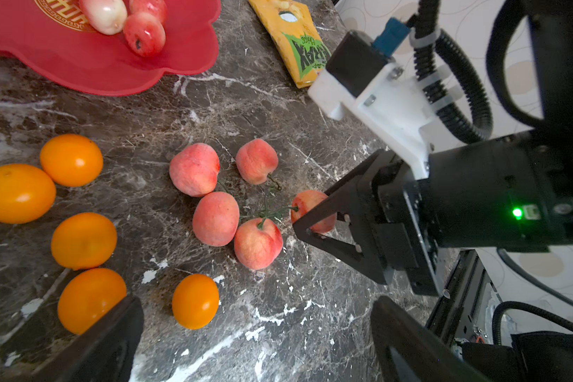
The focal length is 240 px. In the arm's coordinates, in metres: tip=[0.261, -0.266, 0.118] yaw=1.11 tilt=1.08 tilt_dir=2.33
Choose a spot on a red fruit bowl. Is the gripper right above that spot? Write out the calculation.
Red fruit bowl: pixel (3, 8)
Where the gripper would land: (187, 311)
Error right in the picture ≈ -0.168 m
Error up in the picture ≈ 0.191 m
Picture right, in the arm's axes = (cos(yaw), sin(yaw)) = (cos(1.11), sin(1.11)) = (0.445, 0.896)
Picture up, in the arm's axes = (-sin(yaw), cos(yaw)) = (-0.896, 0.445)
Move = error right × picture right + error up × picture up = -0.168 × (0.445, 0.896) + 0.191 × (-0.896, 0.445) = (-0.246, -0.066) m
Goal = tip + move = (0.261, -0.266) + (-0.246, -0.066) = (0.015, -0.332) m
Length of the move = √((-0.246)² + (-0.066)²) = 0.255 m
Lined up (within 0.02 m)? 0.255 ≥ 0.02, so no
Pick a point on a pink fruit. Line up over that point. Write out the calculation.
Pink fruit: pixel (218, 213)
Where the gripper would land: (187, 311)
Error right in the picture ≈ 0.010 m
Error up in the picture ≈ 0.062 m
Picture right, in the arm's axes = (cos(yaw), sin(yaw)) = (cos(1.11), sin(1.11)) = (0.445, 0.896)
Picture up, in the arm's axes = (-sin(yaw), cos(yaw)) = (-0.896, 0.445)
Move = error right × picture right + error up × picture up = 0.010 × (0.445, 0.896) + 0.062 × (-0.896, 0.445) = (-0.051, 0.037) m
Goal = tip + move = (0.261, -0.266) + (-0.051, 0.037) = (0.210, -0.229) m
Length of the move = √((-0.051)² + 0.037²) = 0.063 m
Lined up before the move (within 0.02 m)? 0.063 ≥ 0.02, so no
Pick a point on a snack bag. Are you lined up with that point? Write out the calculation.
Snack bag: pixel (283, 14)
Where the gripper would land: (187, 311)
Error right in the picture ≈ 0.102 m
Error up in the picture ≈ 0.415 m
Picture right, in the arm's axes = (cos(yaw), sin(yaw)) = (cos(1.11), sin(1.11)) = (0.445, 0.896)
Picture up, in the arm's axes = (-sin(yaw), cos(yaw)) = (-0.896, 0.445)
Move = error right × picture right + error up × picture up = 0.102 × (0.445, 0.896) + 0.415 × (-0.896, 0.445) = (-0.326, 0.276) m
Goal = tip + move = (0.261, -0.266) + (-0.326, 0.276) = (-0.065, 0.010) m
Length of the move = √((-0.326)² + 0.276²) = 0.427 m
Lined up (within 0.02 m)? 0.427 ≥ 0.02, so no
